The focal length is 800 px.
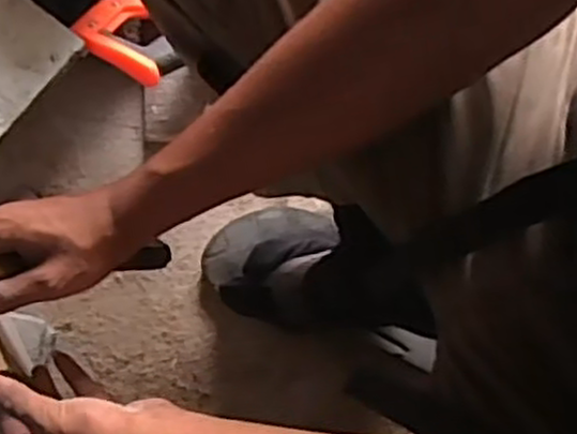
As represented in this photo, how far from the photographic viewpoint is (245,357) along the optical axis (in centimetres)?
73.0

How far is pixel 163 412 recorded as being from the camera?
462 mm

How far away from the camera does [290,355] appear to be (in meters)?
0.73

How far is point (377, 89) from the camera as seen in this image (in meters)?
0.43

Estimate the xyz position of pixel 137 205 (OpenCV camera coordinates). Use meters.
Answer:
(-0.093, -0.007, 0.487)

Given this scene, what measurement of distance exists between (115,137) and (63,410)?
35.7 cm

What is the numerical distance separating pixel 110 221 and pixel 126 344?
0.26 meters

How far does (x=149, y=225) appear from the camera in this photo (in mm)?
495

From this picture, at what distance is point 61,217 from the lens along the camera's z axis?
49.2cm

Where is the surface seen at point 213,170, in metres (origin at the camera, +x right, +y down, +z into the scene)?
(-0.045, -0.026, 0.468)

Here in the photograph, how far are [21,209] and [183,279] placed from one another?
27.3 centimetres

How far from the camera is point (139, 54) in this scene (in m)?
0.70

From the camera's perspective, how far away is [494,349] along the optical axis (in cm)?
42.6

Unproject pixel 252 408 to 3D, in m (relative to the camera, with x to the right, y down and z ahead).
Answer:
(-0.034, 0.172, 0.716)

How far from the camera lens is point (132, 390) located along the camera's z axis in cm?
71.3
